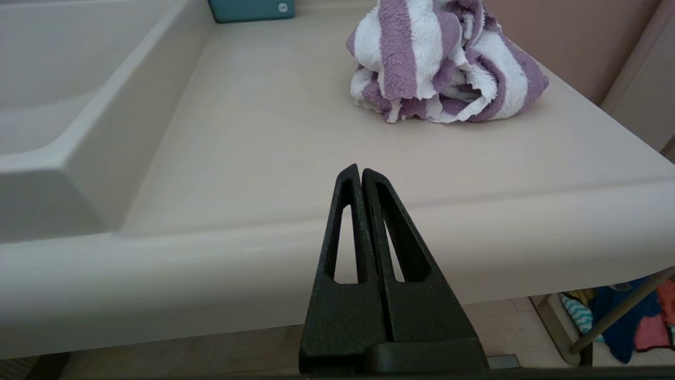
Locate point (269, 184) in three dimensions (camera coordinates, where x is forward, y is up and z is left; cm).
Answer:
(22.6, 0.5, 4.7)

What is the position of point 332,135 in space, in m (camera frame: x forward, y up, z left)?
(0.260, 0.043, 0.005)

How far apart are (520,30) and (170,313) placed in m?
0.589

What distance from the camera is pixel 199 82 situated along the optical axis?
1.082 feet

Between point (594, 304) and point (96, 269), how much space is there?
113.0 cm

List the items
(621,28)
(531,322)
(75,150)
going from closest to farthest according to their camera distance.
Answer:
1. (75,150)
2. (621,28)
3. (531,322)

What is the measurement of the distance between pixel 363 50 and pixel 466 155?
0.104 m

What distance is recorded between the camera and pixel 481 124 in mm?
261

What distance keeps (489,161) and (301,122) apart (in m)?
0.145

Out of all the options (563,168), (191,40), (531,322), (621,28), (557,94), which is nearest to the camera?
(563,168)

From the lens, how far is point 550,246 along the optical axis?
195 millimetres

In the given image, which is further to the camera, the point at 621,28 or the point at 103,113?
the point at 621,28

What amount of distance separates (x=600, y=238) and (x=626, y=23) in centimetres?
49.1

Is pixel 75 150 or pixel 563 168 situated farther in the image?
pixel 563 168

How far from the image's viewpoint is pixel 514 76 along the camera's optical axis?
0.246m

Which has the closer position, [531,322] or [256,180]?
[256,180]

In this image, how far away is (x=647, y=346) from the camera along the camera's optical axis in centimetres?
90.1

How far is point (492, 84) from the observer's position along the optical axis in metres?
0.243

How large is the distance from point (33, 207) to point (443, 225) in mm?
223

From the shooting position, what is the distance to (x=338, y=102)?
0.956 ft

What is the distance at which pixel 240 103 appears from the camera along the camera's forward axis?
0.982ft

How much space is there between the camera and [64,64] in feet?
1.343

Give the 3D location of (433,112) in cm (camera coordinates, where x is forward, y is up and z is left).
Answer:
(26.0, 6.1, -7.2)
